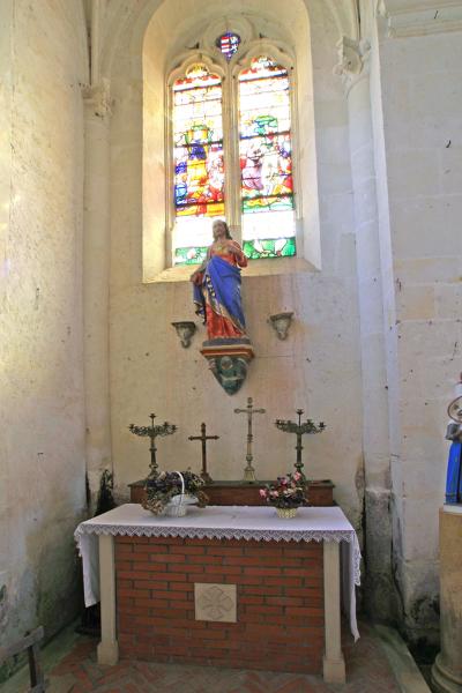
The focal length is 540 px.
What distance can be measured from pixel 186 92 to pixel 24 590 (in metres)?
5.80

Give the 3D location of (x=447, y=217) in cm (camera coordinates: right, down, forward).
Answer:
(181, -108, 449)

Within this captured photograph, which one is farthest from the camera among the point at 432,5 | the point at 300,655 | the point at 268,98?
the point at 268,98

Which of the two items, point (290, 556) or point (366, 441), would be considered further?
point (366, 441)

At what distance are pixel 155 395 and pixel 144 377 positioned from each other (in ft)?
0.74

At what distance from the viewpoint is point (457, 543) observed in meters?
3.63

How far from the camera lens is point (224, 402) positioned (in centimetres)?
546

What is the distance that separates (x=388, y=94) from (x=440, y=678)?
456cm

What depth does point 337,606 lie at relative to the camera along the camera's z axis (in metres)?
3.76

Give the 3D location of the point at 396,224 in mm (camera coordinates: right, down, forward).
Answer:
(1401, -1030, 4539)

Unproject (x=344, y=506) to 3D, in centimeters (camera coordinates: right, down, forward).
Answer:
(108, 152, 511)

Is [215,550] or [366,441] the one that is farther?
[366,441]

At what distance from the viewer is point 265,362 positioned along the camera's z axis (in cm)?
543

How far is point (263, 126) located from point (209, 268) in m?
2.36

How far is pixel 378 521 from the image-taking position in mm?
4852

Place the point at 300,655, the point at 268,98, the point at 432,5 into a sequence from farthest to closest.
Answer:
the point at 268,98 > the point at 432,5 > the point at 300,655

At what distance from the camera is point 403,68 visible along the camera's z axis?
15.4 ft

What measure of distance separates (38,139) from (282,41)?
3522 millimetres

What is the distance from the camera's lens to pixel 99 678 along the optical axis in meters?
3.80

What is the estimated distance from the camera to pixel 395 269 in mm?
4496

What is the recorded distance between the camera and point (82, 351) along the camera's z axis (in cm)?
548

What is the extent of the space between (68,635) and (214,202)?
4.69 m

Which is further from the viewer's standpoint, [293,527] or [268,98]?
[268,98]
